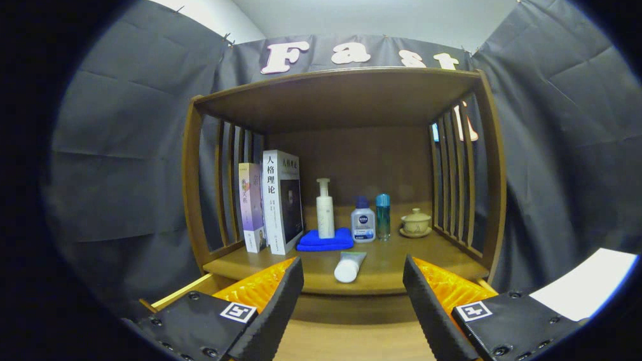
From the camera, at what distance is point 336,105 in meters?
0.42

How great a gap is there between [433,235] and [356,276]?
0.945 ft

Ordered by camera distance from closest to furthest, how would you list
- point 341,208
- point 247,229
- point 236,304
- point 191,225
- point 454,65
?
point 236,304 → point 191,225 → point 247,229 → point 341,208 → point 454,65

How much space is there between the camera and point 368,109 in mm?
450

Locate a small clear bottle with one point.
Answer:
[363, 220]

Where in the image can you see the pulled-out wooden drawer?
(351, 348)

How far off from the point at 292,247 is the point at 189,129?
376 mm

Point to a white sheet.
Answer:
[587, 281]

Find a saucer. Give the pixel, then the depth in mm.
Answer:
(416, 235), 469 mm

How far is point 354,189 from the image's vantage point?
24.00 inches

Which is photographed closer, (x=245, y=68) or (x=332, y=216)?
(x=332, y=216)

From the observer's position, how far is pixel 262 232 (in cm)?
47.9

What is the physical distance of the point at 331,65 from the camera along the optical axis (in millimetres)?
928

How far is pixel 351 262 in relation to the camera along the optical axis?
0.30m

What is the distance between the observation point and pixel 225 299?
0.275ft

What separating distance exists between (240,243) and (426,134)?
2.091 ft

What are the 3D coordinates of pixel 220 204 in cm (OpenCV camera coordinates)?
(-23.0, 6.2, 43.3)

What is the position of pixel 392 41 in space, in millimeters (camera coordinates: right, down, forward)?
(388, -984, 945)

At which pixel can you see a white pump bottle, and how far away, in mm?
(325, 208), 522 mm

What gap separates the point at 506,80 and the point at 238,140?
1375 millimetres

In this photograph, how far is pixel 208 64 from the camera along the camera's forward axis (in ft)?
2.92

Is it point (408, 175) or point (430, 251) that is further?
point (408, 175)

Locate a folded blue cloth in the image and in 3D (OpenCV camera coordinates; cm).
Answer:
(318, 244), at (-1.1, 16.9, 46.3)
